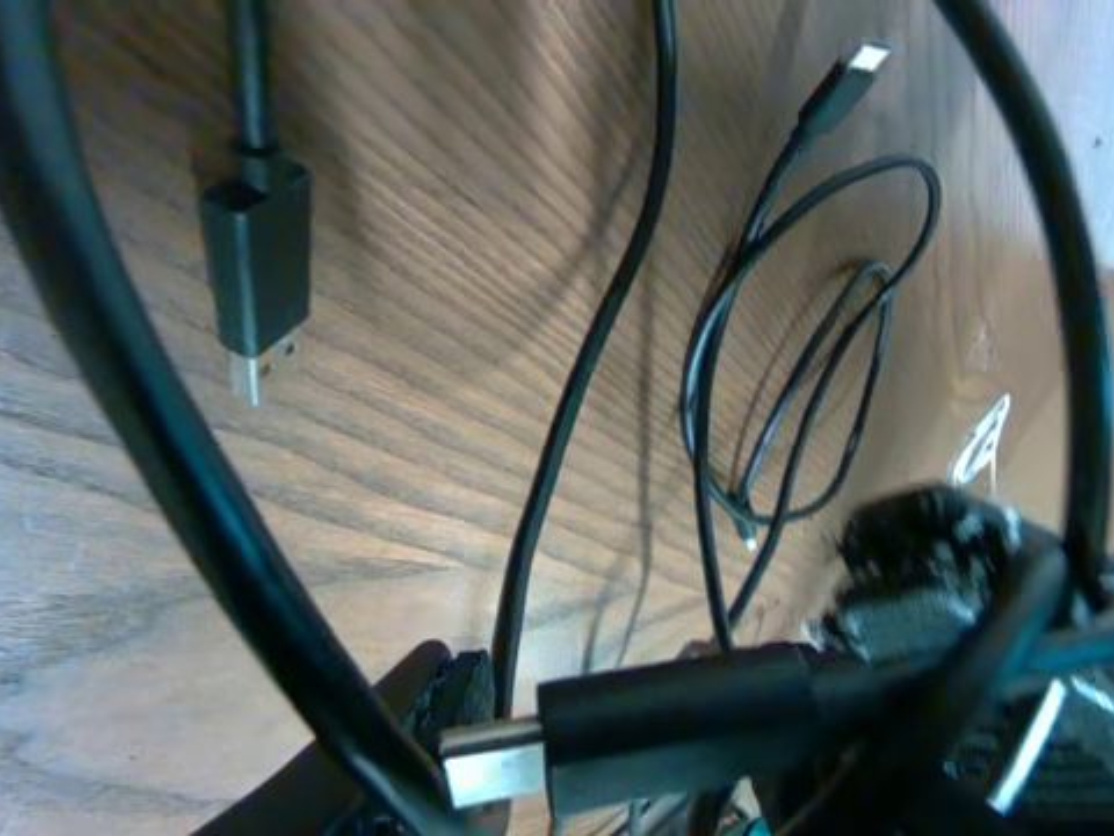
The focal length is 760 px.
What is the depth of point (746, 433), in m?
0.302
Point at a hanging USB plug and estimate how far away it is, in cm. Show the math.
Position in the image: (258, 258)
Edges: (200, 203), (312, 203)
Apparent size = 312 - 200 = 112 px
Actual size ~ 1.6 cm
Distance = focal length * actual size / apparent size = 760 * 1.6 / 112 = 10.9 cm
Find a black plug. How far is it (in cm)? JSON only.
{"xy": [671, 707], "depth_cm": 7.8}
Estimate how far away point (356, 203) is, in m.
0.130
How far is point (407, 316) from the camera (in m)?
0.150
